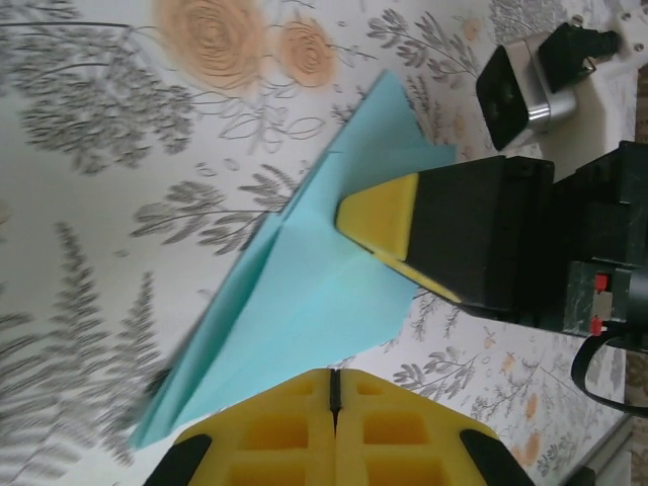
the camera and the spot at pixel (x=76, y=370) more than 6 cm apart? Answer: yes
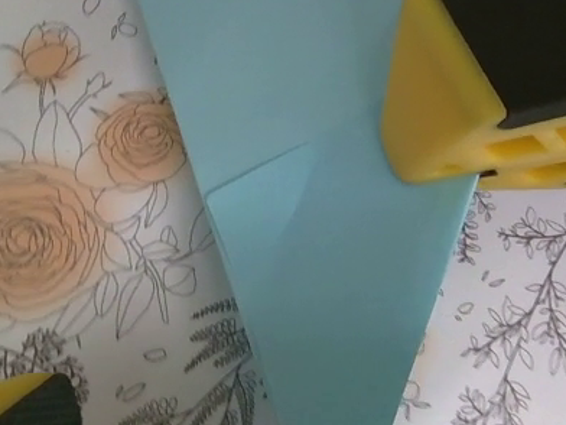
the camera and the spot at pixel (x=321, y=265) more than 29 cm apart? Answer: no
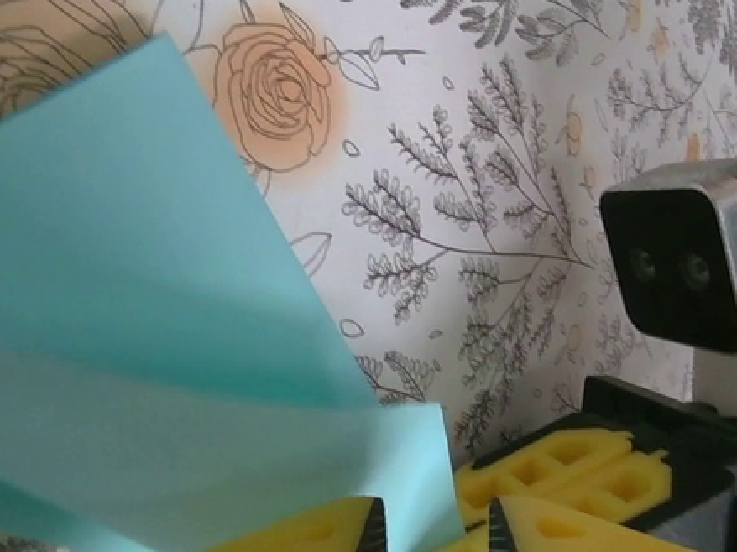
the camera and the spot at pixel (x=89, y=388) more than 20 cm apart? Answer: no
